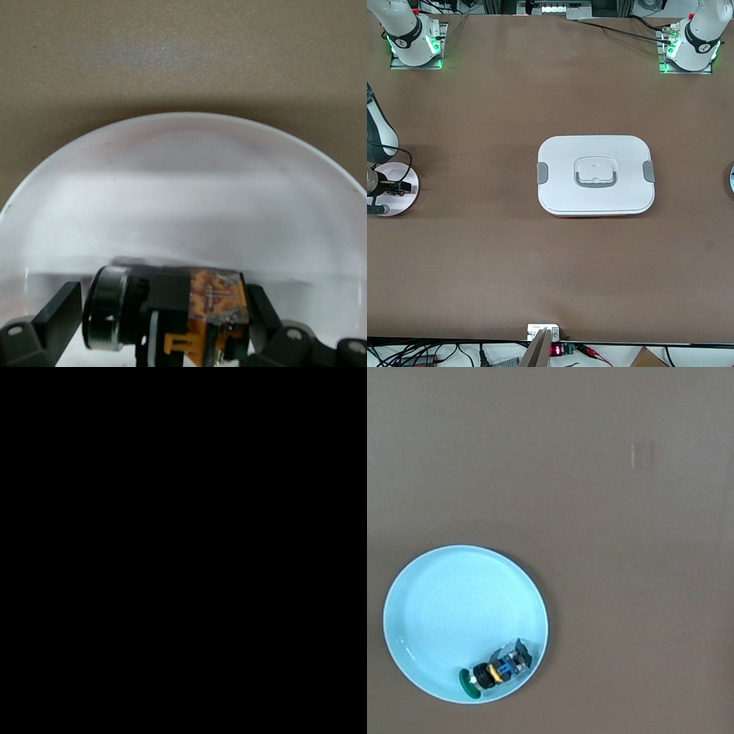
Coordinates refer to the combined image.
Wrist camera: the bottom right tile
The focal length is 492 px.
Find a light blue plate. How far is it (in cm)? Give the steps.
Location: (453, 609)
Edges: (384, 625), (548, 625)
Apparent size = 548 - 384 = 164 px
True size ≈ 18.9 cm
Distance = focal length × true size / apparent size = 492 × 18.9 / 164 = 56.7 cm
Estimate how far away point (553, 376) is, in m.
0.513
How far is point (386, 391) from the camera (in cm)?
51.7
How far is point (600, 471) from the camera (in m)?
0.534
